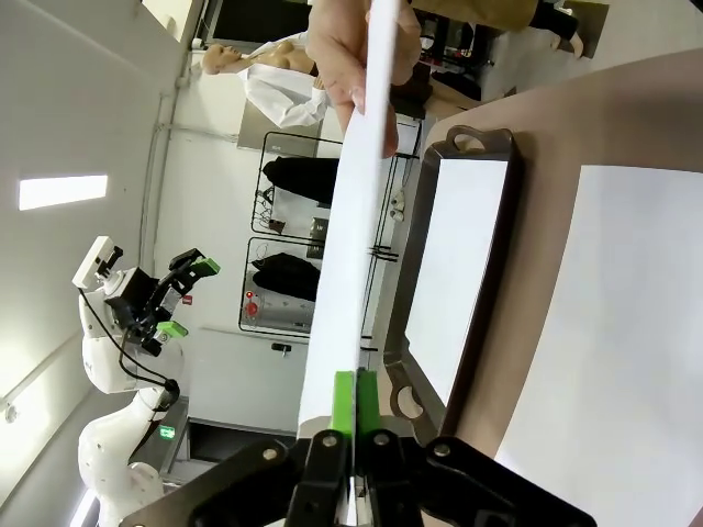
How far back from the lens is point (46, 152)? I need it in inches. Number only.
73.2
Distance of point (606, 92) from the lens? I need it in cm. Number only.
20.2
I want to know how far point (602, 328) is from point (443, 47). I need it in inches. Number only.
105.0
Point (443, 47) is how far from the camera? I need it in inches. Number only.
91.0
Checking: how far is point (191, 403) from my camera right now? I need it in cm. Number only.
433.1
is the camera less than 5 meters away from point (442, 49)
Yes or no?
Yes
